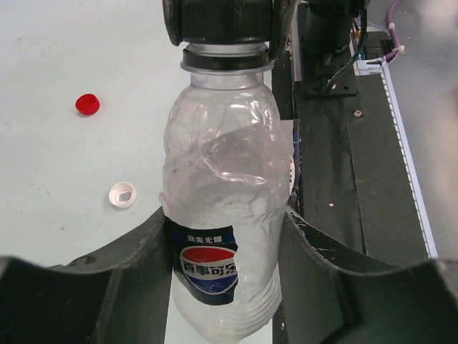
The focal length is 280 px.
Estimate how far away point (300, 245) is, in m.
0.094
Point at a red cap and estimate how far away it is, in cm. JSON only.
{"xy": [88, 104], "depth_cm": 40.3}
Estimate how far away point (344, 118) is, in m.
0.355
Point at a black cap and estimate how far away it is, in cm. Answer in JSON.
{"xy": [210, 21], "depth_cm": 8.3}
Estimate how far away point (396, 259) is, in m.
0.273
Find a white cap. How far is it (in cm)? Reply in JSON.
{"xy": [123, 193], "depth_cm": 34.1}
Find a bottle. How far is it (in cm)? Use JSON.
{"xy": [225, 196], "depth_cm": 9.9}
